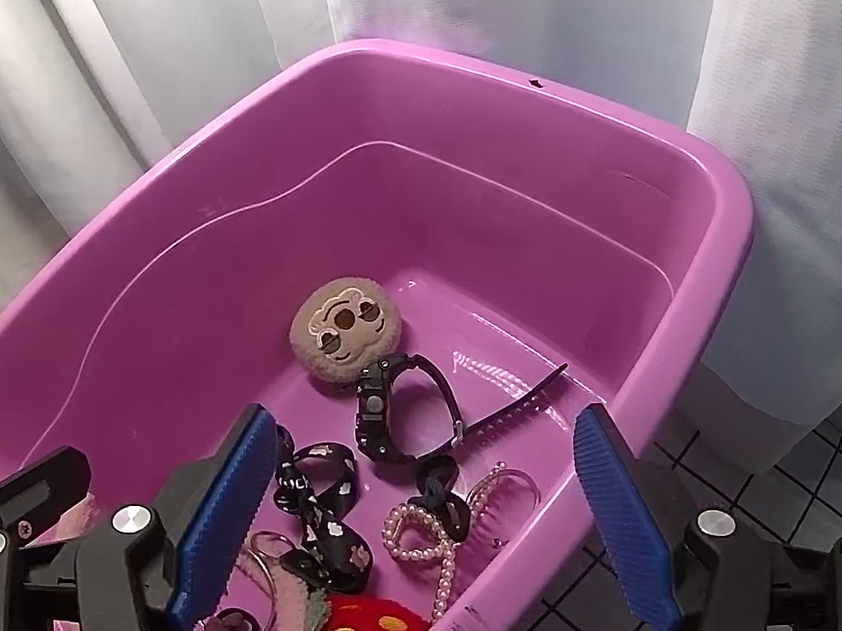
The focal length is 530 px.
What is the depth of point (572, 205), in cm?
24.7
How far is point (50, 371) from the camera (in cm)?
23.0
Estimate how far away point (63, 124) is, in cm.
34.3
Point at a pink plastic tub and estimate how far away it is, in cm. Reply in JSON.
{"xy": [539, 223], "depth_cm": 27.3}
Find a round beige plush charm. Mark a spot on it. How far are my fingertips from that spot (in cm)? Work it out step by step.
Where the fingertips would meet: at (429, 438), depth ≈ 12.9 cm
Round beige plush charm: at (348, 324), depth ≈ 33.8 cm
Ahead = object depth − fingertip depth = 33.8 − 12.9 = 20.9 cm
Right of the fingertips ≈ -5.0 cm
Down from the fingertips ≈ -1.6 cm
Total distance = √(ahead² + right² + down²) = √(20.9² + (-5.0)² + (-1.6)²) = 21.5 cm
